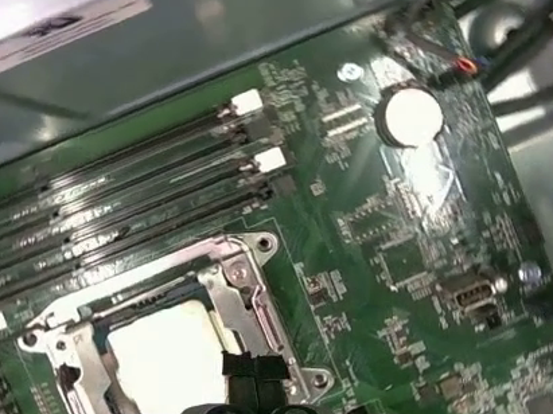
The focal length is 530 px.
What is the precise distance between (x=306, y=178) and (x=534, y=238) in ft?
0.284

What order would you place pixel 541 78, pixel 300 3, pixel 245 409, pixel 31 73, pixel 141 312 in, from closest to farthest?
pixel 31 73
pixel 245 409
pixel 300 3
pixel 141 312
pixel 541 78

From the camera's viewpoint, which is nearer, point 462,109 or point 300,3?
point 300,3

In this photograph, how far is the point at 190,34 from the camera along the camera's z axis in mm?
122

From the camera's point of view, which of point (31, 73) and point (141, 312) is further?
point (141, 312)

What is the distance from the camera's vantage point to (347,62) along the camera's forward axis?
0.196 meters

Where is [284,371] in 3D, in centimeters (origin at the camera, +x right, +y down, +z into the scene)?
(0.2, 4.4, 14.5)

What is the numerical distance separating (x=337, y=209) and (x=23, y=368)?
13.3 centimetres

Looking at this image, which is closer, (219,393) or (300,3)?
(300,3)

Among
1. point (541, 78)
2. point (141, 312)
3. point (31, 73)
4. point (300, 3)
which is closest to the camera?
point (31, 73)

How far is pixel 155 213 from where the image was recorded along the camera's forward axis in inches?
7.60

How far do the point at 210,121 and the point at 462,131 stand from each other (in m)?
0.093

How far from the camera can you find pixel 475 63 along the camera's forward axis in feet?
0.590

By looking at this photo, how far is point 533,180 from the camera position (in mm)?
223

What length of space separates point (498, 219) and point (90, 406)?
0.165 metres

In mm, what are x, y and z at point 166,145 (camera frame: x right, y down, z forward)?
(-40, -22, 190)

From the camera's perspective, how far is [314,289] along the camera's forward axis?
0.204m

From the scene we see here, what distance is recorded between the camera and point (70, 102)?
13.9 centimetres

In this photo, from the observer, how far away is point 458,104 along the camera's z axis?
0.663 feet

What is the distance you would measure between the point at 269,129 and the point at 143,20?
8.7 centimetres

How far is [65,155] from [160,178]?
0.118 ft

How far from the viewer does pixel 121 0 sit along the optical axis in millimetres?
80

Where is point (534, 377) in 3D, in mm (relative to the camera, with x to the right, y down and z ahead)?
(98, 65, 217)
